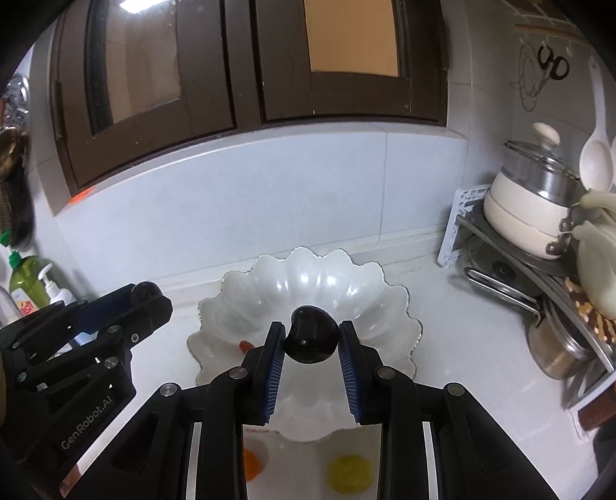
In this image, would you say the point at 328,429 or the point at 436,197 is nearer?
the point at 328,429

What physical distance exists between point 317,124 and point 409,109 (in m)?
0.18

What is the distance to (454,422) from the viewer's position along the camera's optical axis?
0.05 metres

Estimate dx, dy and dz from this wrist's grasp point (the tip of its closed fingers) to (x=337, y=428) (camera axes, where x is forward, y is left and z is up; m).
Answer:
(0.054, -0.023, -0.118)

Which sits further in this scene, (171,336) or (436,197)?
(436,197)

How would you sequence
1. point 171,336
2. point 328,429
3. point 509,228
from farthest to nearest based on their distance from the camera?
point 171,336
point 509,228
point 328,429

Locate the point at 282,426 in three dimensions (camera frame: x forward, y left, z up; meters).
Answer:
(0.193, 0.029, -0.160)

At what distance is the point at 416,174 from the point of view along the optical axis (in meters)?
0.36

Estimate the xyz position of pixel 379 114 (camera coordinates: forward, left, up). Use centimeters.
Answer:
(34.3, -11.9, 26.1)

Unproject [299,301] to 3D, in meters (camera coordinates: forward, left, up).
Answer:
(0.375, 0.020, -0.060)

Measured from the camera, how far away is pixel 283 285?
14.84 inches

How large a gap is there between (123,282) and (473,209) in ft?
2.15

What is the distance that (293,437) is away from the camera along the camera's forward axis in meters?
0.17

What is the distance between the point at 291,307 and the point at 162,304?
0.843ft

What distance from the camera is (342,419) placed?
0.20 meters

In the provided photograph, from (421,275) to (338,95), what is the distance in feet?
1.16

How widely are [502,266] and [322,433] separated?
1.464 ft

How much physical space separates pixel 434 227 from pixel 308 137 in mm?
315

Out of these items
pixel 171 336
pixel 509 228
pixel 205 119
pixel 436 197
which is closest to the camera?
pixel 509 228

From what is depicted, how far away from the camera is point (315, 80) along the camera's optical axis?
29.0cm

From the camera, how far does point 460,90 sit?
11.47 inches

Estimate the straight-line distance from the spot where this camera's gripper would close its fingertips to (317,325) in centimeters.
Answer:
2.0

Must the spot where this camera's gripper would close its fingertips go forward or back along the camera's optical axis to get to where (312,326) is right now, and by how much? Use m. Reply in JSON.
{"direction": "back", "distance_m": 0.019}

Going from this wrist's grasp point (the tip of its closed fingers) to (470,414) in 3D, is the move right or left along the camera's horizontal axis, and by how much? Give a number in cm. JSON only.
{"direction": "right", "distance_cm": 4.9}

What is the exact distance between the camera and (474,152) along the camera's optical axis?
348 mm

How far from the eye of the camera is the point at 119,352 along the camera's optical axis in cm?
7.5

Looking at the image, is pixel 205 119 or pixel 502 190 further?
pixel 205 119
